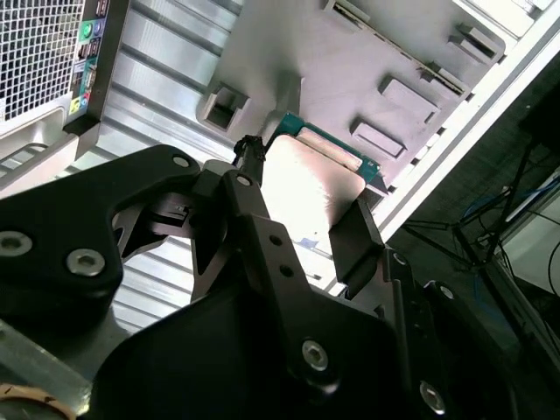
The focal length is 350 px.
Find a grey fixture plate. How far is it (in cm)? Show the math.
Pixel: (290, 37)
Edges: (229, 38), (457, 104)
Size in pixels = sqrt((457 - 229)^2 + (104 - 38)^2) = 237 px
Real size: about 22.3 cm
Distance = focal length * real size / size in pixels = 350 * 22.3 / 237 = 32.9 cm
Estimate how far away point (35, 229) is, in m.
0.065
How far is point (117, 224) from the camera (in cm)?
8.5
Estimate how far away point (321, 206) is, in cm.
15.3
